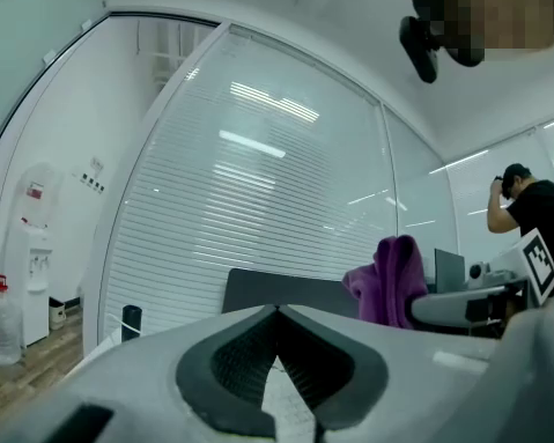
Work out how far the surface at (x=340, y=162) is from the camera's viewpoint. [m] A rough figure will do. 0.83
Looking at this photo, what's the depth of the cloth at (x=390, y=278)? [m] A rough figure will do. 0.14
Find the depth of the surface at (x=171, y=235). [m] A rough figure will do. 0.50
the surface at (x=404, y=105) further than 0.6 meters from cam yes
is the camera less than 0.23 meters away from the surface at (x=400, y=264) yes
